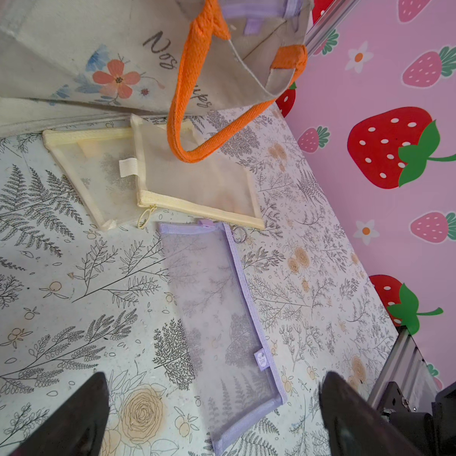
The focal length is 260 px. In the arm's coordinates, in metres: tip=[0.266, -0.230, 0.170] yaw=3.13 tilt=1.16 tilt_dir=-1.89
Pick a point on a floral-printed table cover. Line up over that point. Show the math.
Floral-printed table cover: at (13, 301)
Spot straight below the gripper: (103, 403)
Offset right in the image: about -0.084 m
Offset up in the image: about 0.062 m
Image right, in the arm's axes = (cos(yaw), sin(yaw)) = (cos(3.13), sin(3.13)) = (-1.000, 0.012)
Image up, in the arm's axes = (-sin(yaw), cos(yaw)) = (-0.012, -1.000)
Move = offset right * image right + offset up * image up = -0.084 * (-1.000, 0.012) + 0.062 * (-0.012, -1.000) = (0.083, -0.063) m
Goal = tip + move = (0.266, -0.230) + (0.083, -0.063) = (0.349, -0.293) m
Distance to move = sqrt(0.083^2 + (-0.063)^2) = 0.104 m
Lined up to begin with (within 0.02 m)? 0.104 >= 0.02, so no
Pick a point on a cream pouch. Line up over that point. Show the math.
Cream pouch: at (208, 189)
Spot straight below the gripper: (103, 403)
Offset right in the image: about 0.090 m
Offset up in the image: about 0.264 m
Image right, in the arm's axes = (cos(yaw), sin(yaw)) = (cos(3.13), sin(3.13)) = (-1.000, 0.012)
Image up, in the arm's axes = (-sin(yaw), cos(yaw)) = (-0.012, -1.000)
Move = offset right * image right + offset up * image up = 0.090 * (-1.000, 0.012) + 0.264 * (-0.012, -1.000) = (-0.093, -0.263) m
Goal = tip + move = (0.266, -0.230) + (-0.093, -0.263) = (0.173, -0.493) m
Distance to move = sqrt((-0.093)^2 + (-0.263)^2) = 0.279 m
Lined up to begin with (within 0.02 m)? 0.279 >= 0.02, so no
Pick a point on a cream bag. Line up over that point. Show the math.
Cream bag: at (36, 65)
Spot straight below the gripper: (103, 403)
Offset right in the image: about -0.126 m
Offset up in the image: about 0.214 m
Image right, in the arm's axes = (cos(yaw), sin(yaw)) = (cos(3.13), sin(3.13)) = (-1.000, 0.012)
Image up, in the arm's axes = (-sin(yaw), cos(yaw)) = (-0.012, -1.000)
Move = offset right * image right + offset up * image up = -0.126 * (-1.000, 0.012) + 0.214 * (-0.012, -1.000) = (0.123, -0.216) m
Goal = tip + move = (0.266, -0.230) + (0.123, -0.216) = (0.389, -0.446) m
Distance to move = sqrt(0.123^2 + (-0.216)^2) = 0.249 m
Lined up to begin with (within 0.02 m)? 0.249 >= 0.02, so no
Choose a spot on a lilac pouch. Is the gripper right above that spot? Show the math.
Lilac pouch: at (241, 391)
Spot straight below the gripper: (103, 403)
Offset right in the image: about 0.147 m
Offset up in the image: about 0.014 m
Image right, in the arm's axes = (cos(yaw), sin(yaw)) = (cos(3.13), sin(3.13)) = (-1.000, 0.012)
Image up, in the arm's axes = (-sin(yaw), cos(yaw)) = (-0.012, -1.000)
Move = offset right * image right + offset up * image up = 0.147 * (-1.000, 0.012) + 0.014 * (-0.012, -1.000) = (-0.147, -0.012) m
Goal = tip + move = (0.266, -0.230) + (-0.147, -0.012) = (0.119, -0.242) m
Distance to move = sqrt((-0.147)^2 + (-0.012)^2) = 0.147 m
Lined up (within 0.02 m)? 0.147 >= 0.02, so no
